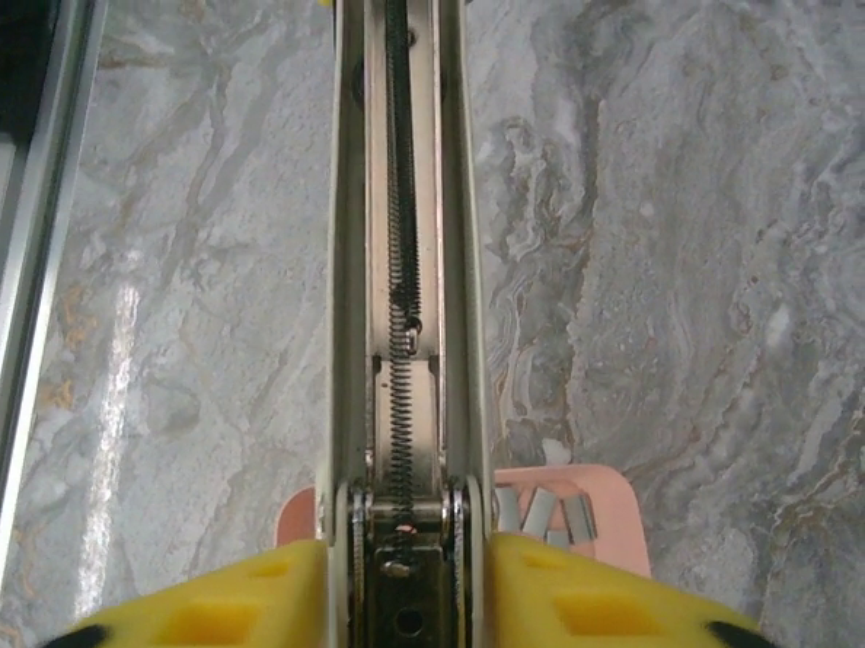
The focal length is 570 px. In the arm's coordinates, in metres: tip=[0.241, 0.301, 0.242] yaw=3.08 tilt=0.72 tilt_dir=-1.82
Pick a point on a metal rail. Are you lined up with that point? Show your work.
Metal rail: at (2, 195)
Going straight down, the gripper lands at: (407, 565)
Error right in the picture ≈ -0.202 m
Error up in the picture ≈ 0.190 m
Picture right, in the arm's axes = (cos(yaw), sin(yaw)) = (cos(3.08), sin(3.08)) = (-0.998, 0.062)
Picture up, in the arm's axes = (-sin(yaw), cos(yaw)) = (-0.062, -0.998)
Move = error right × picture right + error up × picture up = -0.202 × (-0.998, 0.062) + 0.190 × (-0.062, -0.998) = (0.190, -0.202) m
Target = tip + move = (0.241, 0.301) + (0.190, -0.202) = (0.431, 0.099) m
Length of the move = √(0.190² + (-0.202)²) = 0.277 m
Lined up (within 0.02 m)? 0.277 ≥ 0.02, so no
